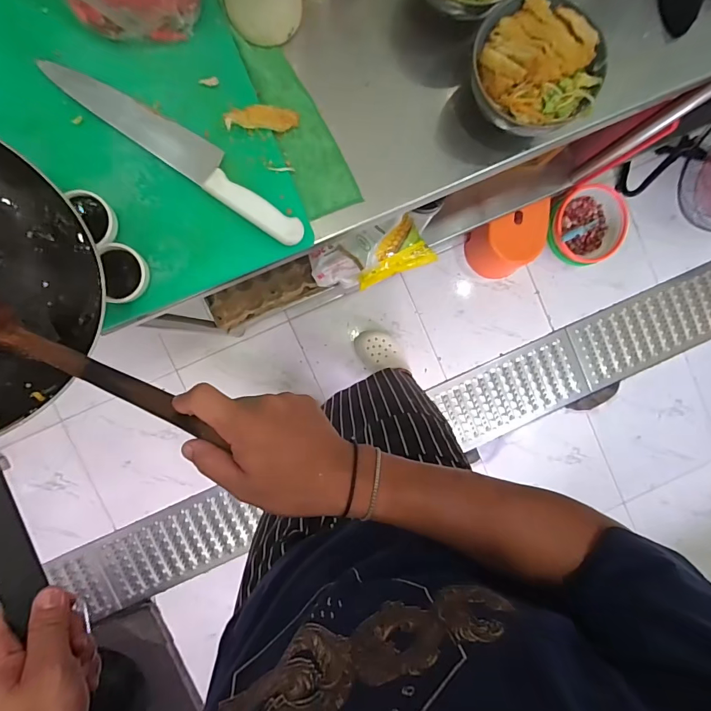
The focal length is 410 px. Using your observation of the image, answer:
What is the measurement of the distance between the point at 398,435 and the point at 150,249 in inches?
16.76

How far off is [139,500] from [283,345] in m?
0.666

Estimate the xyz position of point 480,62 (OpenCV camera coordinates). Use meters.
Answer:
(0.142, -0.333, 0.468)

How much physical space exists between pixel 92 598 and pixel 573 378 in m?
1.682

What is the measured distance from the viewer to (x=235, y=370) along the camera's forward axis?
4.269 ft

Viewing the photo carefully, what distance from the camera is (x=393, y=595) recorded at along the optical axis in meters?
0.296

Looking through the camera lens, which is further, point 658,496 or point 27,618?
point 658,496

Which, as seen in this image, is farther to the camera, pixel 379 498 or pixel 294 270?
pixel 294 270

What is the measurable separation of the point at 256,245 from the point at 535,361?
110.8 cm

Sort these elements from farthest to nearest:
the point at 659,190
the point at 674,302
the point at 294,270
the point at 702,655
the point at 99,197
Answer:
the point at 674,302, the point at 659,190, the point at 294,270, the point at 99,197, the point at 702,655

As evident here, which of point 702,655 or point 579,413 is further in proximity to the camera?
point 579,413

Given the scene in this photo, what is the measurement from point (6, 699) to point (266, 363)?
1.057 m

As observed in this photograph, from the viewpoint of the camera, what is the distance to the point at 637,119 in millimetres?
886

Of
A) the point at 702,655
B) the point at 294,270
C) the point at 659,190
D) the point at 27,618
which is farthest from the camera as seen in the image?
the point at 659,190

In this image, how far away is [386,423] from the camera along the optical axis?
0.690 metres

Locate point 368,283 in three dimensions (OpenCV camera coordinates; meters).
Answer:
(0.028, -0.160, 0.906)

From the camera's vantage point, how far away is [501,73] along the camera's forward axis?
0.460m

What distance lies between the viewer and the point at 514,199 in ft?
3.709

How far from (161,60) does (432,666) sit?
65.9 cm

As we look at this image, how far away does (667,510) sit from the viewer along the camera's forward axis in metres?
1.369

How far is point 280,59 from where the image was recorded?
1.736 ft

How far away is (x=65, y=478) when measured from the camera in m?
1.279

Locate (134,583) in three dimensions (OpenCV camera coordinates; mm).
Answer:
(-689, 712, 1284)
